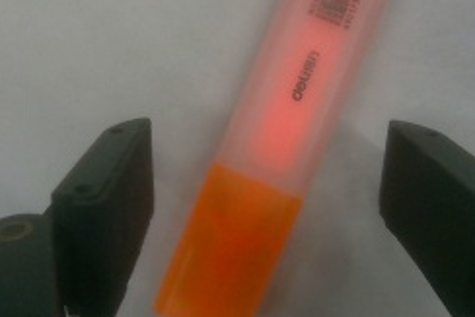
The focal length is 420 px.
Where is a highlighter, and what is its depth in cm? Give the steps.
Pixel: (322, 26)
Opposite edges: (243, 88), (333, 125)
Span in the image = sqrt((333 - 243)^2 + (125 - 88)^2) = 97 px
Actual span ≈ 2.4 cm
Distance from the camera = focal length * actual span / span in the image = 420 * 2.4 / 97 = 10.4 cm
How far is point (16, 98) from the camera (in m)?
0.120
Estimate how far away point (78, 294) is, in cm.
6.7
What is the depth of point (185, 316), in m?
0.103
